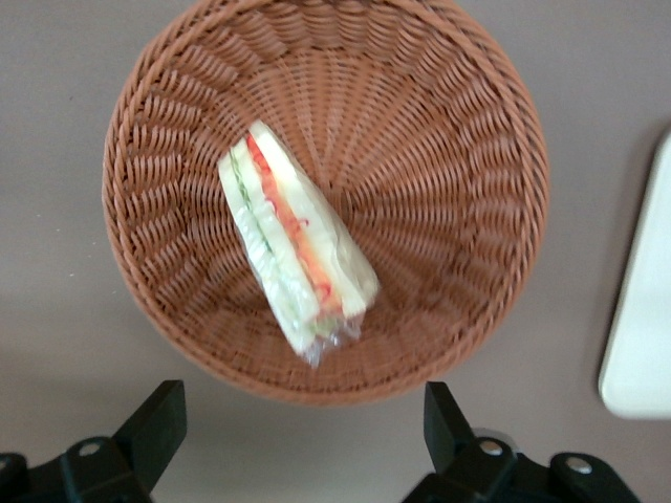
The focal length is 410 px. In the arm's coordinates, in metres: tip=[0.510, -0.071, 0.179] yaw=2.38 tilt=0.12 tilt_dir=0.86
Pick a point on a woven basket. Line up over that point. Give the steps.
Woven basket: at (402, 109)
Where the gripper would land: (314, 326)
Error right in the picture ≈ 0.061 m
Error up in the picture ≈ 0.116 m
Picture right, in the arm's axes = (cos(yaw), sin(yaw)) = (cos(2.38), sin(2.38)) = (-0.724, 0.690)
Picture up, in the arm's axes = (-sin(yaw), cos(yaw)) = (-0.690, -0.724)
Move = error right × picture right + error up × picture up = 0.061 × (-0.724, 0.690) + 0.116 × (-0.690, -0.724) = (-0.124, -0.042) m
Goal = tip + move = (0.510, -0.071) + (-0.124, -0.042) = (0.386, -0.113) m
Length of the move = √((-0.124)² + (-0.042)²) = 0.131 m
Already lined up (within 0.02 m)? 0.131 ≥ 0.02, so no
